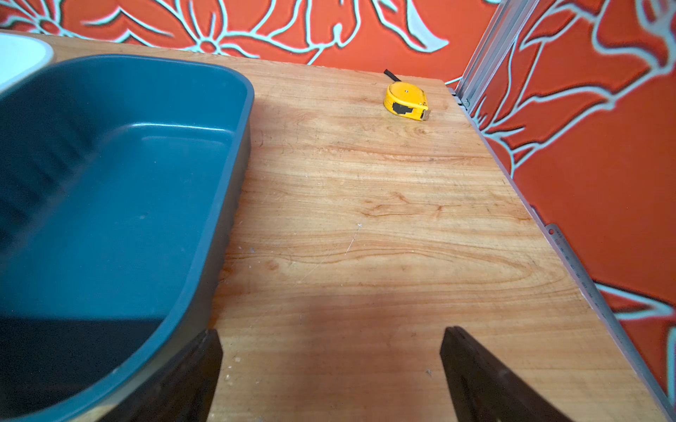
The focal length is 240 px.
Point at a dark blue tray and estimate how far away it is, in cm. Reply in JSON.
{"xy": [110, 190], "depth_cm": 19.9}
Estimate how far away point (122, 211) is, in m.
0.190
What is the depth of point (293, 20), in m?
0.377
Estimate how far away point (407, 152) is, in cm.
29.3
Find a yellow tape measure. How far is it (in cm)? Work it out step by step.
Position in the image: (405, 101)
Opposite edges: (387, 89), (429, 114)
Size in pixels = √((429 − 387)² + (114 − 89)²) = 49 px
Physical size ≈ 6.8 cm
Distance from the camera = focal length × physical size / size in pixels = 240 × 6.8 / 49 = 33.3 cm
